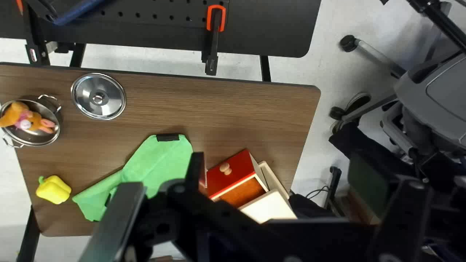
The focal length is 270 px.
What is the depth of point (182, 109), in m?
0.54
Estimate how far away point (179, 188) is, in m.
0.11
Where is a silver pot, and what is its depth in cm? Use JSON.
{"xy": [33, 138], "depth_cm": 51.4}
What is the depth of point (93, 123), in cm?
53.2
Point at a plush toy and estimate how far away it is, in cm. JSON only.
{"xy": [20, 117], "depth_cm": 46.2}
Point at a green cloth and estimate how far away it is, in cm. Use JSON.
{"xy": [157, 164], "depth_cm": 59.1}
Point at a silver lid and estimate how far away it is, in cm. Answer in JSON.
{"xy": [97, 92], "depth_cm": 49.7}
